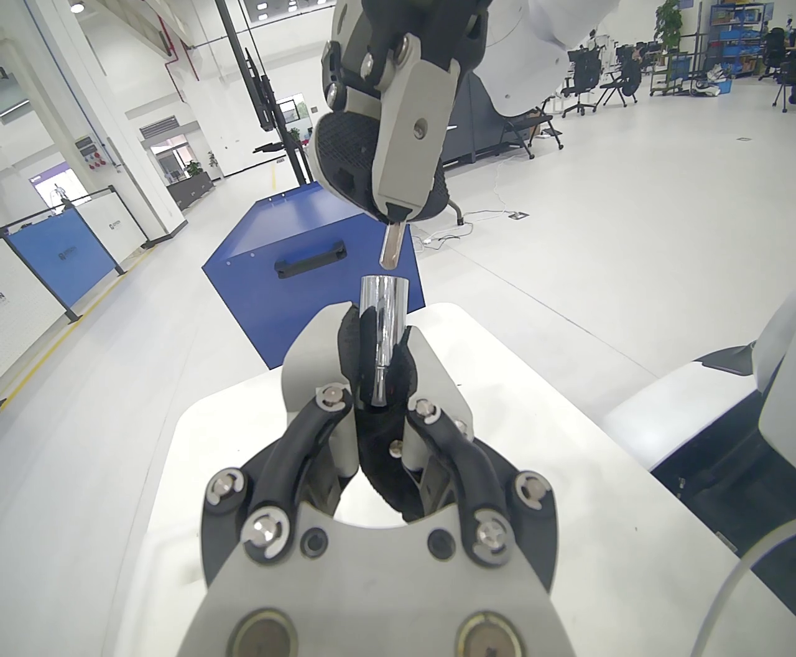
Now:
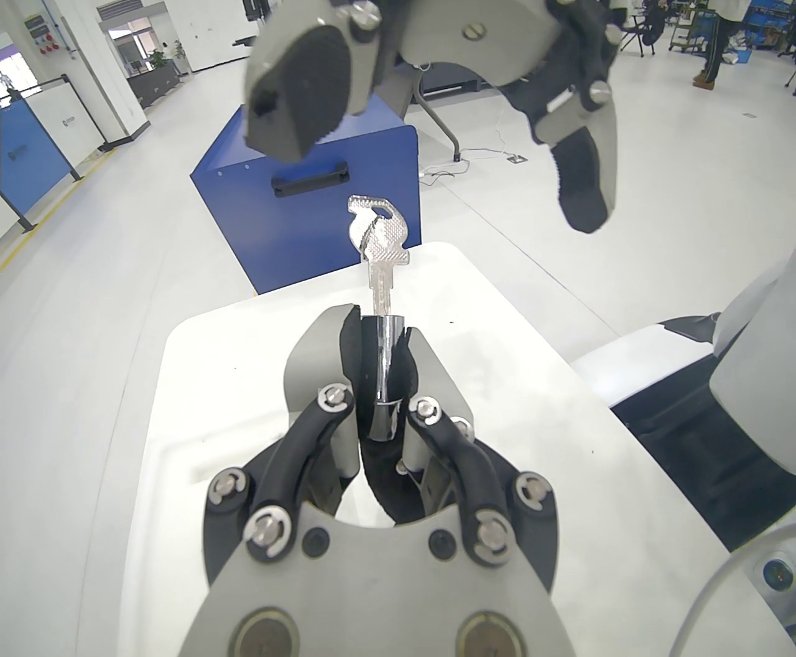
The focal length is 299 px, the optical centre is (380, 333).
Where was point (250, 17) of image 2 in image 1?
[265, 128]
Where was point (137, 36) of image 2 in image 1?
[175, 150]
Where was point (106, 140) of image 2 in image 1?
[148, 239]
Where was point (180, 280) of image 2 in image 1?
[207, 359]
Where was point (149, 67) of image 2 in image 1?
[187, 175]
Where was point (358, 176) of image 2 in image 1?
[354, 252]
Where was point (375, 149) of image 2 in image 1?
[368, 226]
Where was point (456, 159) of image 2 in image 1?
[460, 223]
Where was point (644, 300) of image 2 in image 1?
[677, 336]
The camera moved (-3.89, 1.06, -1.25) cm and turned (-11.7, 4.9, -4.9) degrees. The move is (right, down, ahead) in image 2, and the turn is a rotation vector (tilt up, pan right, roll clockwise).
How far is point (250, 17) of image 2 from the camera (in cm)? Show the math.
Same point in image 1: (265, 128)
Lens distortion: too large to triangulate
Estimated depth ≈ 173.9 cm
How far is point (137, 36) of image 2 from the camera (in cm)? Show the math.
Same point in image 1: (175, 150)
Lens distortion: too large to triangulate
Estimated depth ≈ 464.2 cm
